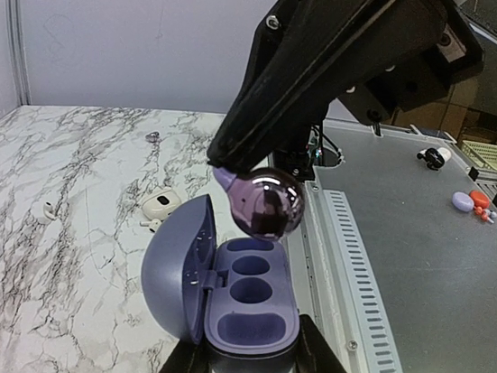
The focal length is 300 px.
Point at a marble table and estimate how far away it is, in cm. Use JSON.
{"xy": [63, 155], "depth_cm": 50.0}
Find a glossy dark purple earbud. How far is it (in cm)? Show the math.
Pixel: (266, 203)
Endpoints: (229, 203), (304, 203)
Size in pixels = 304 - 229 = 75 px
Physical size ~ 1.8 cm
Depth = focal length * physical size / size in pixels = 300 * 1.8 / 75 = 7.2 cm
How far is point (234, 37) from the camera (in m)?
0.674
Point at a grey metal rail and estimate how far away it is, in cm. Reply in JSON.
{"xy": [359, 275], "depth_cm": 34.6}
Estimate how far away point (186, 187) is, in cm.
46.1
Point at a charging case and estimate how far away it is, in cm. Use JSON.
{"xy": [253, 309], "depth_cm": 8.0}
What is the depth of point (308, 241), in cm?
39.1
